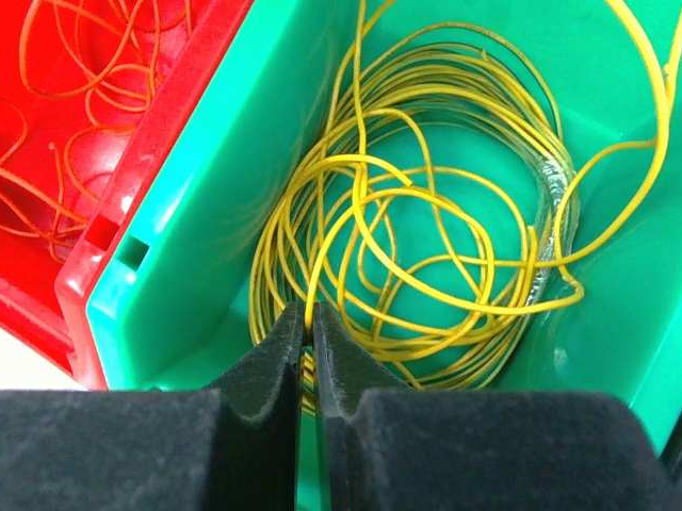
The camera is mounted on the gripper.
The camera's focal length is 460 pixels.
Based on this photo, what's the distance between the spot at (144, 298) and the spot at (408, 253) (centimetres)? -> About 10.6 centimetres apart.
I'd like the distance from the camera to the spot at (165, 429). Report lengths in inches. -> Somewhere near 1.2 inches.
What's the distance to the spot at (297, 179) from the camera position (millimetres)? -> It's 171 millimetres away.
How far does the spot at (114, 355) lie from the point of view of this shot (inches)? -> It's roughly 4.5 inches from the lens.
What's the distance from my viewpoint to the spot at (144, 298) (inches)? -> About 4.3 inches from the camera.
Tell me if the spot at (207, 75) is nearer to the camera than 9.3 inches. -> Yes
